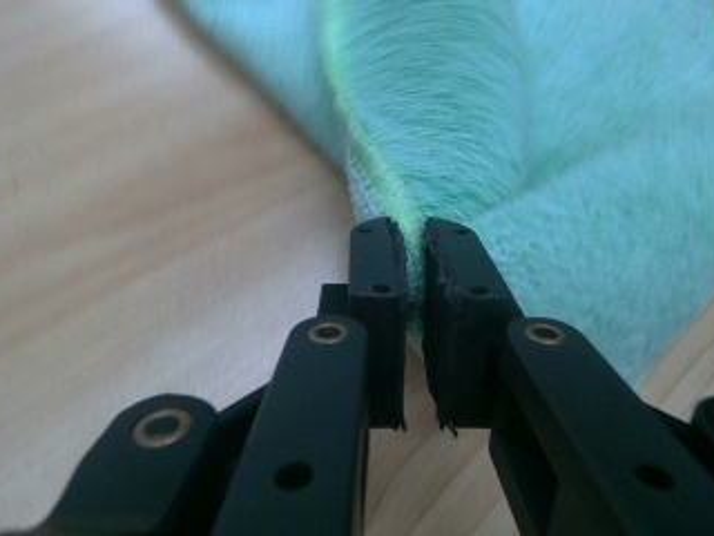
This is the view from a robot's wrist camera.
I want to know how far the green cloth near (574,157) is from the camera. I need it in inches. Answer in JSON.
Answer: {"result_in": 5.9}
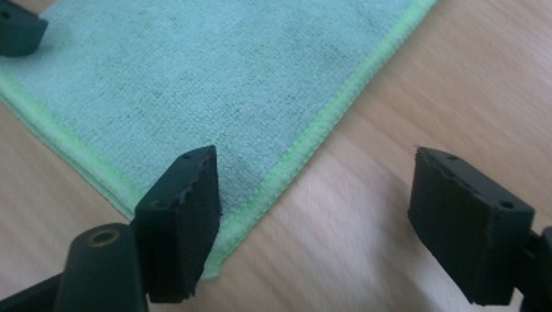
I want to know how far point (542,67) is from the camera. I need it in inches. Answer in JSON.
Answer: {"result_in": 5.1}
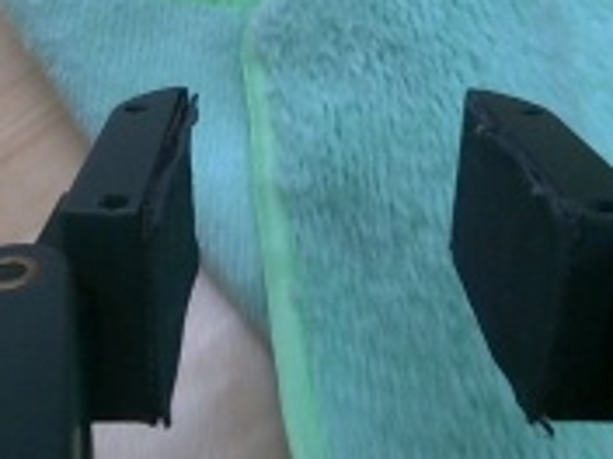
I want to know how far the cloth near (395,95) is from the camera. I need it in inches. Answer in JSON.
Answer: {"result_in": 6.5}
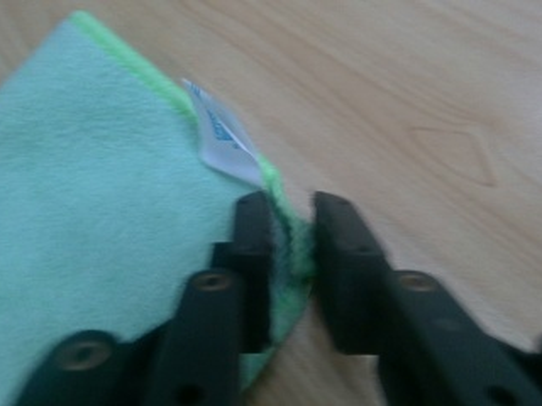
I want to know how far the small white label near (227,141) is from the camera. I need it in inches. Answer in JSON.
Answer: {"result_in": 4.2}
